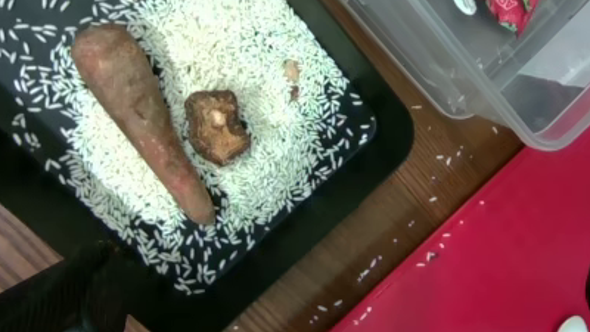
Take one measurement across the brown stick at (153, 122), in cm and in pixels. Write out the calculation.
True size ≈ 11.6 cm
Edges: (85, 29), (211, 200)
Apparent size = √((211 - 85)² + (200 - 29)²) = 212 px
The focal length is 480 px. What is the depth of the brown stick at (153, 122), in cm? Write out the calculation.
Distance from the camera = focal length · true size / apparent size = 480 · 11.6 / 212 = 26.3 cm
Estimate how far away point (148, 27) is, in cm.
27.2
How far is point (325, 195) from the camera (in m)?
0.308
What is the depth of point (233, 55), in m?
0.287
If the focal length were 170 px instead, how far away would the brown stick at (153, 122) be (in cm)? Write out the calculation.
Distance from the camera = focal length · true size / apparent size = 170 · 11.6 / 212 = 9.3 cm
